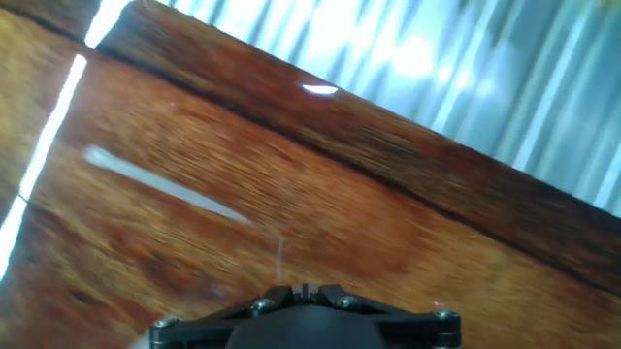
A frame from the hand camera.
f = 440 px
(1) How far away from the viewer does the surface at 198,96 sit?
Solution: roughly 16 inches
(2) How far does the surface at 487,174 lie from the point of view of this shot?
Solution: roughly 16 inches
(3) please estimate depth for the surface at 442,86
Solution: roughly 16 inches
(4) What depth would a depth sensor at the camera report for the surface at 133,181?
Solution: roughly 16 inches
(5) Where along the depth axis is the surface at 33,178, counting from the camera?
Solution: roughly 16 inches
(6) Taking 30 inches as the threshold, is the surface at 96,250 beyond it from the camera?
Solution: no
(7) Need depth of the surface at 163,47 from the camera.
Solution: roughly 16 inches
